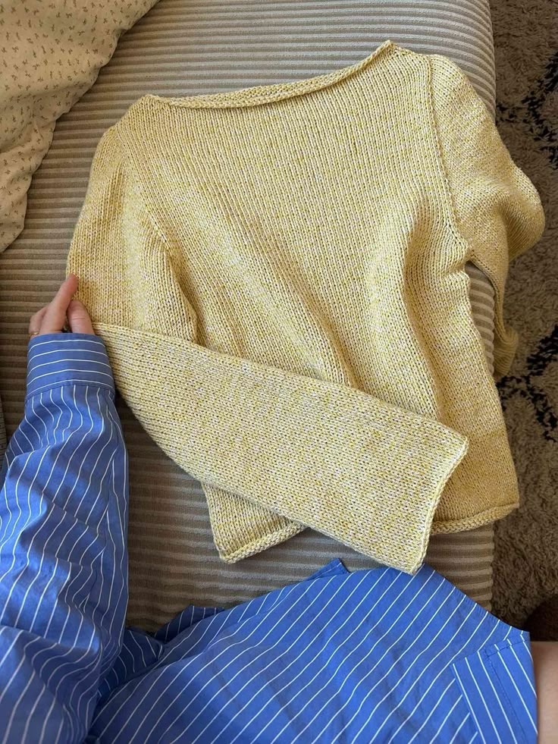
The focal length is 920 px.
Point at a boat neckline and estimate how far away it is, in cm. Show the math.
Location: (272, 89)
Opposite edges: (140, 100), (406, 50)
Apparent span = √((406 - 140)² + (100 - 50)²) = 271 px
Actual span ≈ 27.8 cm
Distance from the camera = focal length · actual span / apparent span = 920 · 27.8 / 271 = 94.4 cm
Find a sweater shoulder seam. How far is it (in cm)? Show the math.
Location: (443, 162)
Opposite edges: (424, 54), (465, 261)
Apparent span = √((465 - 424)² + (261 - 54)²) = 211 px
Actual span ≈ 20.4 cm
Distance from the camera = focal length · actual span / apparent span = 920 · 20.4 / 211 = 88.9 cm
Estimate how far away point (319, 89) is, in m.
0.936
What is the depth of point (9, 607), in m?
0.742
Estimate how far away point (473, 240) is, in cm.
89.4
